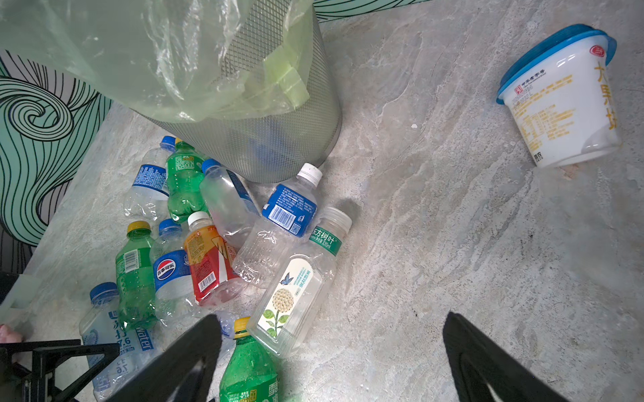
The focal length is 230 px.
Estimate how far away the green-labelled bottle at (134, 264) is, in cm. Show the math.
True size ~ 15.8 cm
Endpoints: (133, 222), (137, 327)
Size in pixels = sqrt((137 - 133)**2 + (327 - 222)**2) = 105 px
Distance = focal length * true size / size in pixels = 230 * 15.8 / 105 = 34.6 cm
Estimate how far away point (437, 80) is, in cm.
34.9
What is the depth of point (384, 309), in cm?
26.9
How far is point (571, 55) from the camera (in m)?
0.215
